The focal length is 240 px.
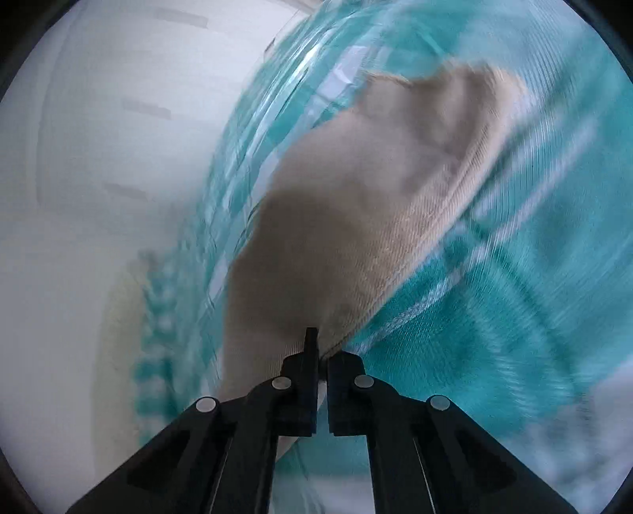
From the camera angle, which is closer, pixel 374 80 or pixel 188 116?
pixel 374 80

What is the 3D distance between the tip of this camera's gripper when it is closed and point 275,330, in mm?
29

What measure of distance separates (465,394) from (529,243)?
7.3 centimetres

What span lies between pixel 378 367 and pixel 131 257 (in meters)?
2.360

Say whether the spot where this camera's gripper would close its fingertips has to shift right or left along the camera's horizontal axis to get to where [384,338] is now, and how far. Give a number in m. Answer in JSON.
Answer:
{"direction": "right", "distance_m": 0.035}

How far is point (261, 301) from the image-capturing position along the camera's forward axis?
0.146 metres

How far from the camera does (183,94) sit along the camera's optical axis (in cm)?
119.6

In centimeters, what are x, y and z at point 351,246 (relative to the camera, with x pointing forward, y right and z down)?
(13.6, 1.7, -1.4)

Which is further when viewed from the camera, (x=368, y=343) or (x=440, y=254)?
(x=368, y=343)

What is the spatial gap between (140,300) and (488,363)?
1.799 meters

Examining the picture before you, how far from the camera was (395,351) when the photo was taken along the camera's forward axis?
123mm

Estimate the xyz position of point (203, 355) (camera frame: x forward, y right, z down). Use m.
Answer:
(0.499, -0.273, 0.194)

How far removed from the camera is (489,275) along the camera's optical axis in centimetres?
8.8

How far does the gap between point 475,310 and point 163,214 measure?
94.83 inches

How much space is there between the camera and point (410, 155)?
123mm

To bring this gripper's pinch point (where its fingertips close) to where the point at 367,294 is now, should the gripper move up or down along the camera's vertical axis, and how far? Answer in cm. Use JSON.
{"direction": "up", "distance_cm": 2.5}

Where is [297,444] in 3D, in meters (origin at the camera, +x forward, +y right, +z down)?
(0.170, -0.019, 0.147)

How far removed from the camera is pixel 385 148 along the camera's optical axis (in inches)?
5.33

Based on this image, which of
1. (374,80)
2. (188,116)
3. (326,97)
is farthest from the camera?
(188,116)

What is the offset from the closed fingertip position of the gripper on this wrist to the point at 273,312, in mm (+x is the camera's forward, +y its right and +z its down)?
(13, -29, -13)

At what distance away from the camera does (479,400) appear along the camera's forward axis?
81 mm

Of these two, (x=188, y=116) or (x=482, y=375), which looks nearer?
(x=482, y=375)

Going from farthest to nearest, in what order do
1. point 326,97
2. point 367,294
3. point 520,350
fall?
point 326,97, point 367,294, point 520,350

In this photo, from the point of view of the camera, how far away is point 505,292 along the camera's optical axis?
0.081 metres

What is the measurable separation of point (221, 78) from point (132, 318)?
1755mm

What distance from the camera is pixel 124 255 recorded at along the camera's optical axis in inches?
65.97

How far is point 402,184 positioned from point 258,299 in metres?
0.109
